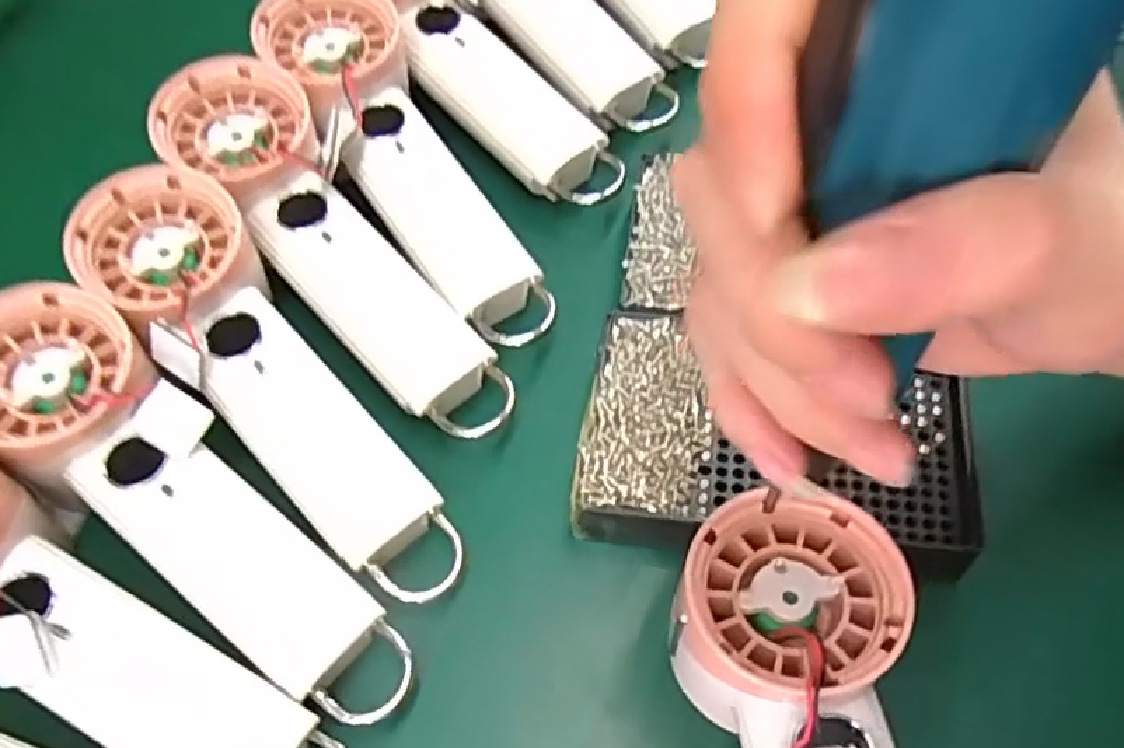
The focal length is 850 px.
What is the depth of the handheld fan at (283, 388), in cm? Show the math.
Endpoints: (99, 183), (464, 564)
Real span ≈ 19.2 cm
Apparent span = √((464 - 99)² + (564 - 183)²) = 528 px
Depth = focal length × real span / apparent span = 850 × 19.2 / 528 = 30.9 cm
